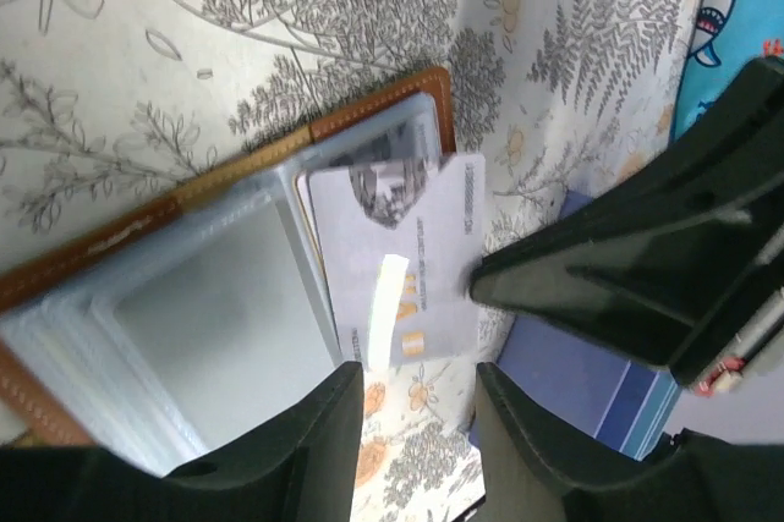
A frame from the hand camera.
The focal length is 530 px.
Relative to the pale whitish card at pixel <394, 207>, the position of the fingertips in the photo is lower.
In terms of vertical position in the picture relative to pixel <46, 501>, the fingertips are further up.
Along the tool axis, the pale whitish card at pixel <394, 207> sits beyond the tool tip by 5cm.
